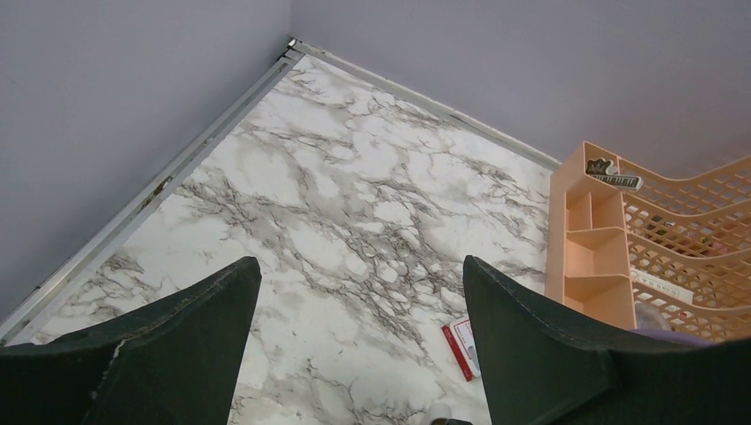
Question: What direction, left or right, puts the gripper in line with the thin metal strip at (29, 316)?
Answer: My answer: left.

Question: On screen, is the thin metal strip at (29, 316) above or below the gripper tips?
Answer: The thin metal strip at (29, 316) appears below the gripper tips in the frame.

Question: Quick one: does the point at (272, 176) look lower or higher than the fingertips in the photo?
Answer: In the photo, the point at (272, 176) appears higher than the fingertips.

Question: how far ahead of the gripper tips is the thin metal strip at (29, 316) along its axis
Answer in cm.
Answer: Looks like 8.8 centimetres.

